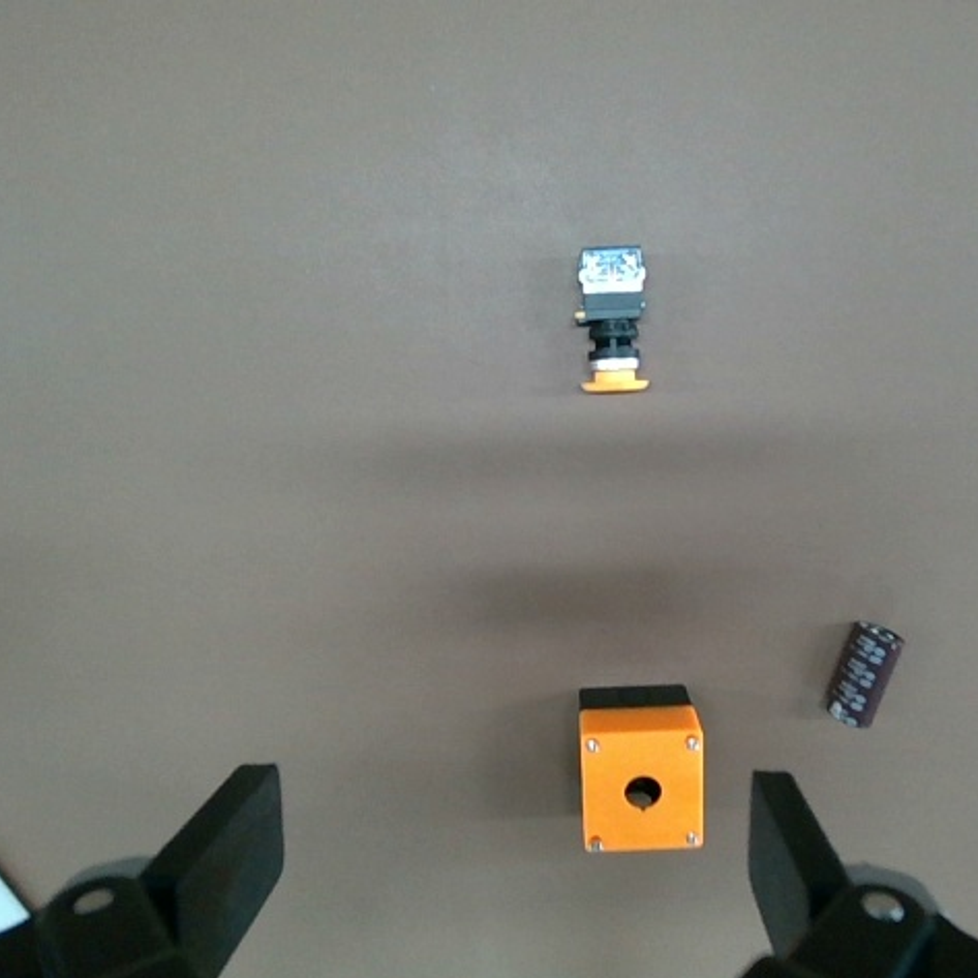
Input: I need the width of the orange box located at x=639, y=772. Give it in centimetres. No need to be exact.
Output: roughly 7 cm
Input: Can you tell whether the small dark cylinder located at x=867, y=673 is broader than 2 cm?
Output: yes
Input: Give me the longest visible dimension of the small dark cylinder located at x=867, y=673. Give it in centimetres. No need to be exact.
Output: roughly 7 cm
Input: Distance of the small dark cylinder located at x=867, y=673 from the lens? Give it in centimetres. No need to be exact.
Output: roughly 50 cm
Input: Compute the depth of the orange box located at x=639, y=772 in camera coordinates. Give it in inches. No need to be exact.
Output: roughly 18 in
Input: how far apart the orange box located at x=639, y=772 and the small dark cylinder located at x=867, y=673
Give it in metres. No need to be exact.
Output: roughly 0.16 m
